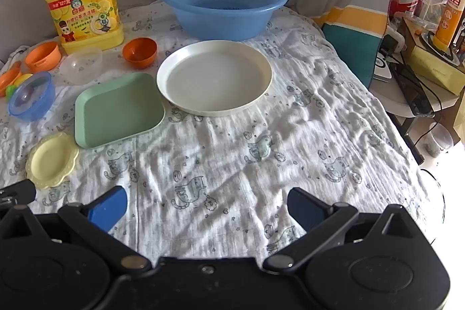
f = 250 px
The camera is 267mm above the bed.
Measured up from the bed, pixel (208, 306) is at 211mm.
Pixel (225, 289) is 207mm above the bed.
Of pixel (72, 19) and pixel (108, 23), pixel (108, 23) is lower.
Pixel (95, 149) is 0mm above the bed.
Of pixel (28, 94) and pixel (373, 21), pixel (373, 21) is higher.
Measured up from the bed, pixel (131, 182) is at 0mm.
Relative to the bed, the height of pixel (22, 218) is 198mm.
